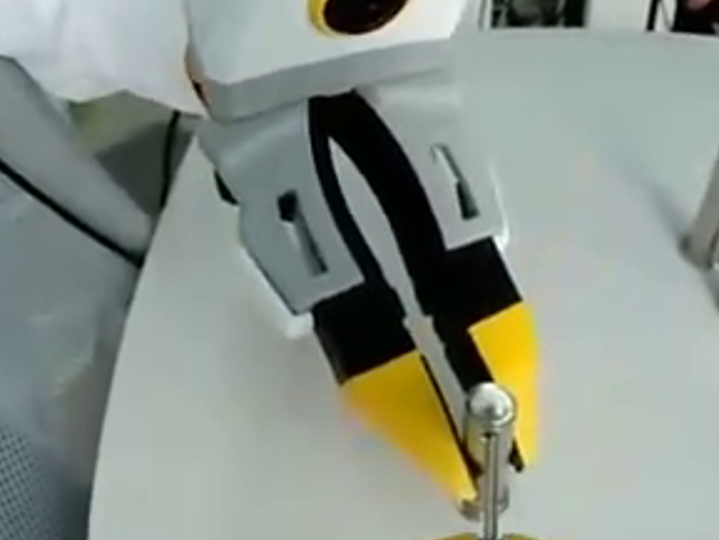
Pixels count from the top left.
is pixel [536, 225] nearer to camera compared to the upright metal pin at [488, 414]
Write 1 for yes and 0 for no. 0
Estimate depth: pixel [197, 429]. Tell me briefly. Close to 8.1 in.
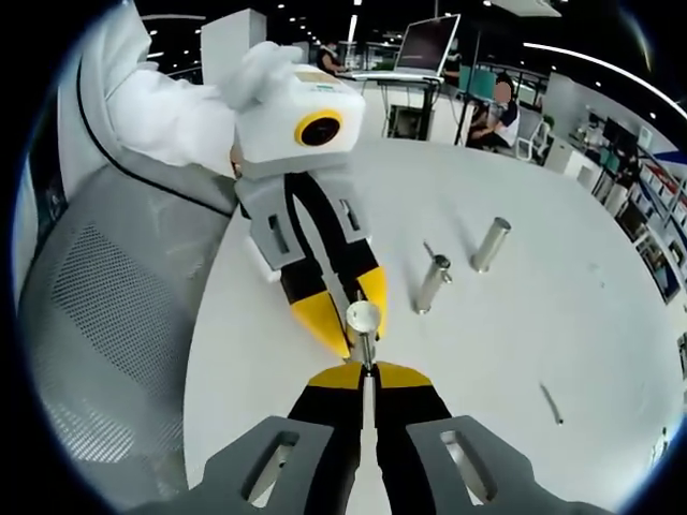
is pixel [528, 188] nearer to camera compared to pixel [170, 170]
Write 1 for yes and 0 for no. 0
Estimate depth: pixel [480, 86]. Tell me briefly. Close to 44.9 in.
